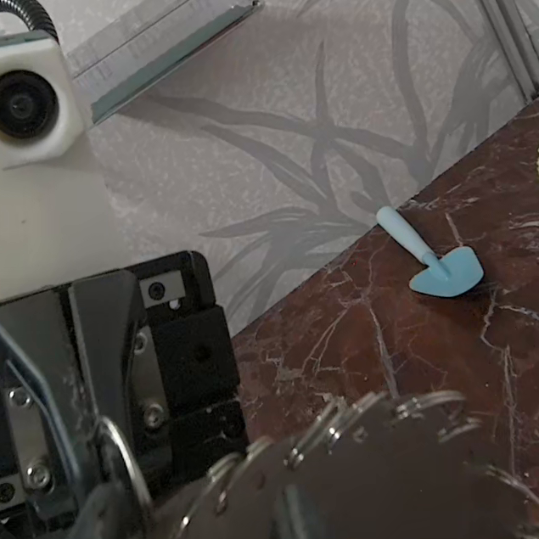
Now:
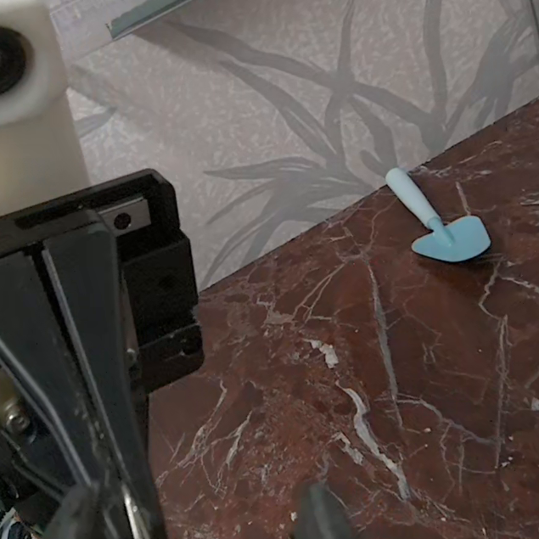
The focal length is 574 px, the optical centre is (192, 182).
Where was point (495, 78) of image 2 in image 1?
[470, 103]
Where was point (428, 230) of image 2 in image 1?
[423, 265]
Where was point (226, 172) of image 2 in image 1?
[221, 231]
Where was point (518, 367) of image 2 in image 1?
[525, 398]
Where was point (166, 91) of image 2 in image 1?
[153, 162]
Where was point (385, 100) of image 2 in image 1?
[367, 140]
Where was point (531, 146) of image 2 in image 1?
[513, 168]
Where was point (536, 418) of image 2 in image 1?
out of view
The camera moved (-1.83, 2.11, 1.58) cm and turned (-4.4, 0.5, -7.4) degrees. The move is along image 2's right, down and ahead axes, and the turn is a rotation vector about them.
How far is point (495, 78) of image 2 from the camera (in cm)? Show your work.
Match in image 1: (470, 103)
Lens distortion: small, but non-square pixels can throw off triangulation
Depth by eye: about 83.1 cm
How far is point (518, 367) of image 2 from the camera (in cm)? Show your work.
Match in image 1: (525, 398)
Lens distortion: small, but non-square pixels can throw off triangulation
Depth by eye: about 45.1 cm
